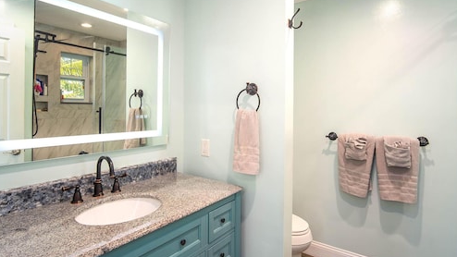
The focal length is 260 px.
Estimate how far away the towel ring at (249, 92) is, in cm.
167.4
